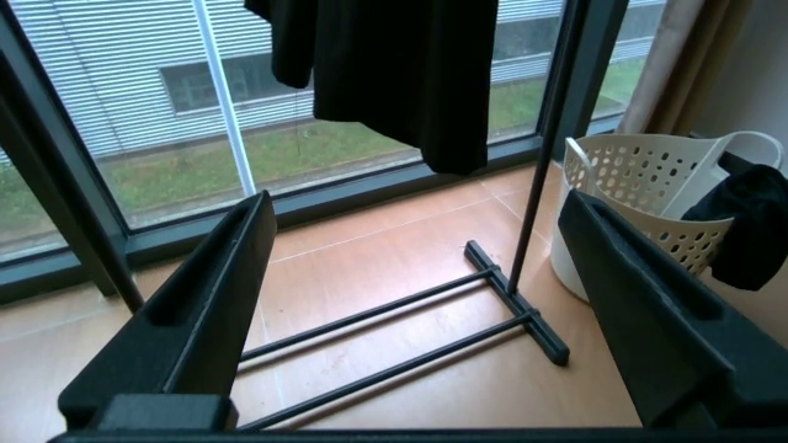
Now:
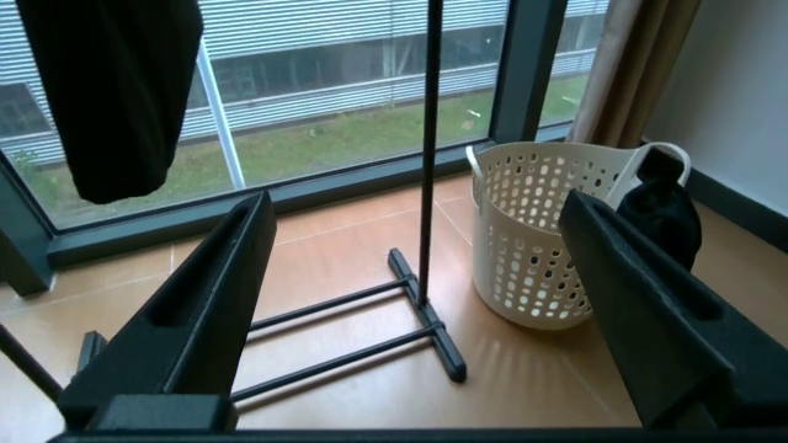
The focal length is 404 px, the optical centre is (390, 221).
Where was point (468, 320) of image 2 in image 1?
[558, 307]
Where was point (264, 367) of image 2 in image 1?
[368, 359]
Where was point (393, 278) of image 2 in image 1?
[474, 270]
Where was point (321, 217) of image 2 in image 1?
[387, 211]
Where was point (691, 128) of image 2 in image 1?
[741, 120]
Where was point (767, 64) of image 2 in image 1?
out of view
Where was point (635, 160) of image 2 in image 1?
[718, 149]
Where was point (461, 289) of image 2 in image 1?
[543, 278]
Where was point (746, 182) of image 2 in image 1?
out of view
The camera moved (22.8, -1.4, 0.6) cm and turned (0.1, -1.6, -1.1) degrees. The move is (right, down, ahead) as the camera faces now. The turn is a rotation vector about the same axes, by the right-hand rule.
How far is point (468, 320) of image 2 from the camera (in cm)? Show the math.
Same point in image 1: (558, 307)
Lens distortion: small
Corrected for the turn = (558, 307) rotated by (-0.1, 1.6, 1.1) degrees = (570, 312)
Parallax in x = 570 − 468 = 102 px
Pixels from centre = 570 − 390 = 180 px
Depth = (focal length × move right − pixels from centre × move ahead) ÷ parallax = (404 × 22.8 − 180 × 0.6) ÷ 102 = (9211.2 − 108) ÷ 102 = 9103.2 ÷ 102 = 89.2 cm
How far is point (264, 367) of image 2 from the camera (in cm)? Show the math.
Same point in image 1: (368, 359)
Lens distortion: small
Corrected for the turn = (368, 359) rotated by (-0.1, 1.6, 1.1) degrees = (377, 359)
Parallax in x = 377 − 264 = 113 px
Pixels from centre = 377 − 390 = -13 px
Depth = (focal length × move right − pixels from centre × move ahead) ÷ parallax = (404 × 22.8 − (-13) × 0.6) ÷ 113 = (9211.2 − (-7.8)) ÷ 113 = 9219 ÷ 113 = 81.6 cm
